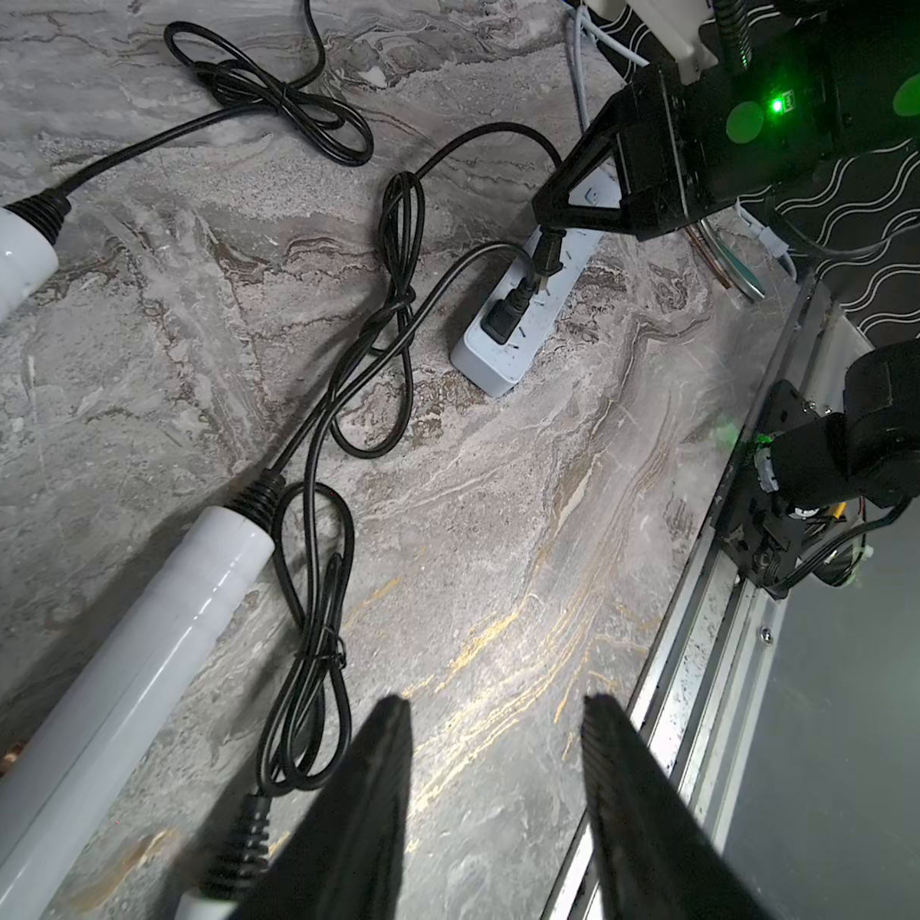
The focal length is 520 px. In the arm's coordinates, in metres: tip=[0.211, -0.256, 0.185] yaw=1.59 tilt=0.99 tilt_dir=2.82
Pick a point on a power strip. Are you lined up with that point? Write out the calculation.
Power strip: pixel (489, 362)
Going straight down, the gripper lands at: (328, 707)
Error right in the picture ~ 0.065 m
Error up in the picture ~ 0.175 m
Picture right, in the arm's axes = (cos(yaw), sin(yaw)) = (cos(1.59), sin(1.59)) = (-0.019, 1.000)
Picture up, in the arm's axes = (-sin(yaw), cos(yaw)) = (-1.000, -0.019)
Move = error right * picture right + error up * picture up = 0.065 * (-0.019, 1.000) + 0.175 * (-1.000, -0.019) = (-0.176, 0.062) m
Goal = tip + move = (0.211, -0.256) + (-0.176, 0.062) = (0.035, -0.194) m
Length of the move = sqrt((-0.176)**2 + 0.062**2) = 0.187 m
Lined up (within 0.02 m)? 0.187 >= 0.02, so no
